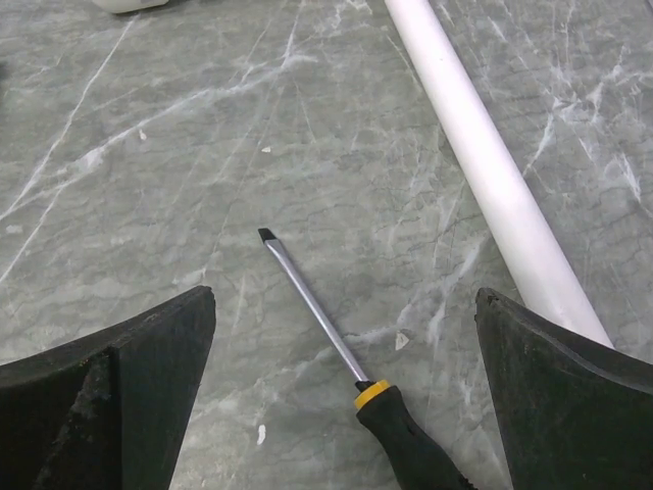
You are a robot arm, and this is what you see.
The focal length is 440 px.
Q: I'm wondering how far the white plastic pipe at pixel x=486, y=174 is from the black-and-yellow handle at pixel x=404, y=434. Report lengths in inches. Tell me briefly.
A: Around 5.1 inches.
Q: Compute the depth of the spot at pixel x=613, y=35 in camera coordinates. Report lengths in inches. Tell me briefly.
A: The depth is 11.2 inches.
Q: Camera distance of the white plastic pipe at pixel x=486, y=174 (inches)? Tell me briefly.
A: The camera is 8.6 inches from the white plastic pipe at pixel x=486, y=174.
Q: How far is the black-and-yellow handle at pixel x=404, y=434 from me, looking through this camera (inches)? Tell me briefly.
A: 6.8 inches from the camera.
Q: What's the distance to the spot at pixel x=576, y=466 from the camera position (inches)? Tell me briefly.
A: Around 3.0 inches.
